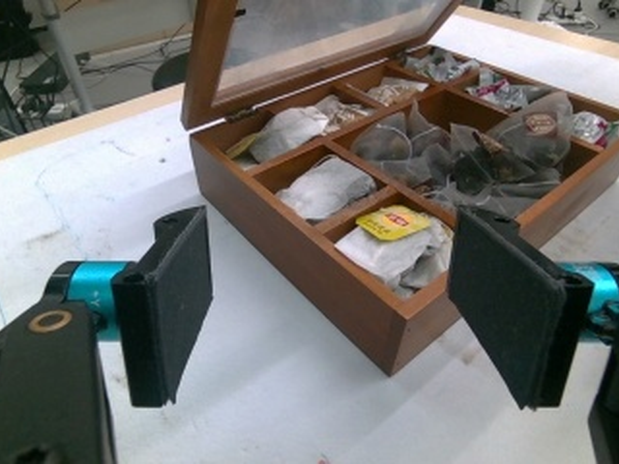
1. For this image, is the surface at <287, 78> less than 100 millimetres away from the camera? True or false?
false
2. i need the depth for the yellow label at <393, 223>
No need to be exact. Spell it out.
two hundred eighteen millimetres
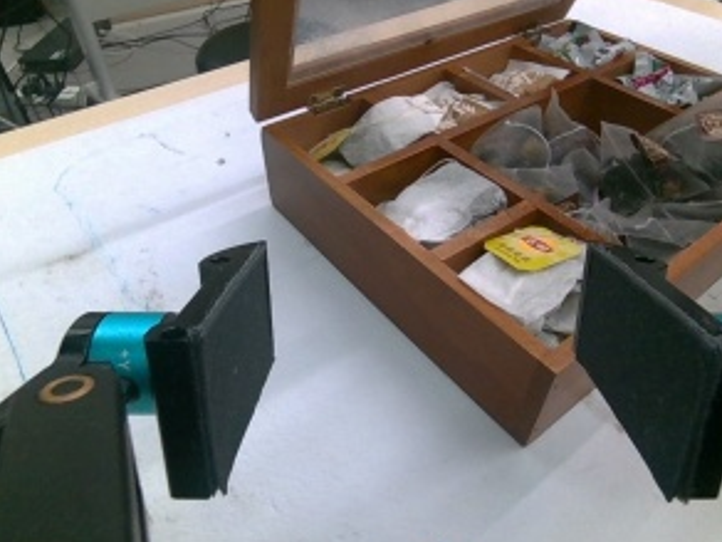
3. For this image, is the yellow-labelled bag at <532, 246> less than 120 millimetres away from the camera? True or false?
false
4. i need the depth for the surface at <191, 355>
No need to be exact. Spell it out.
seventy-five millimetres
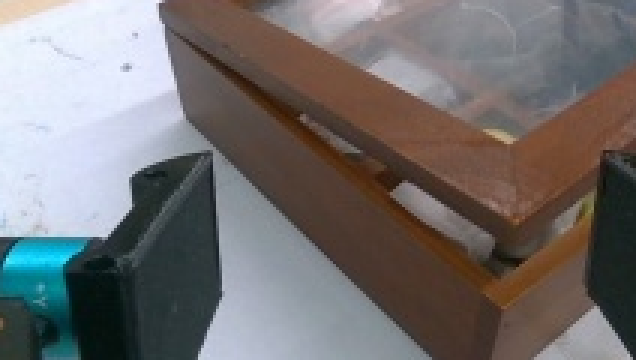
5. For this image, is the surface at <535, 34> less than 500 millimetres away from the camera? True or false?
true
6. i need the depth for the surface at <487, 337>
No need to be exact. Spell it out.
one hundred eighty-one millimetres
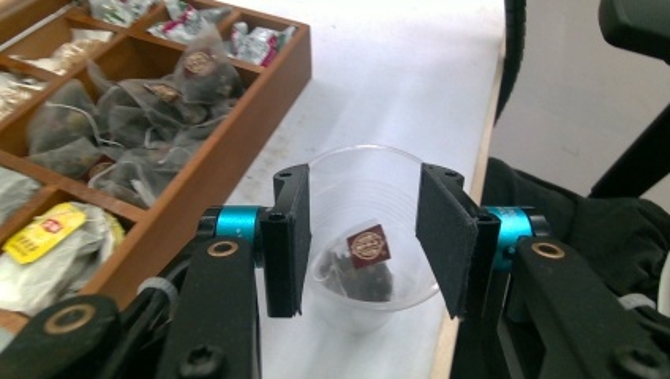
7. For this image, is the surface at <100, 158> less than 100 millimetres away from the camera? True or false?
false
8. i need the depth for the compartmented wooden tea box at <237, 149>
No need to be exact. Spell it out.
two hundred thirty-one millimetres
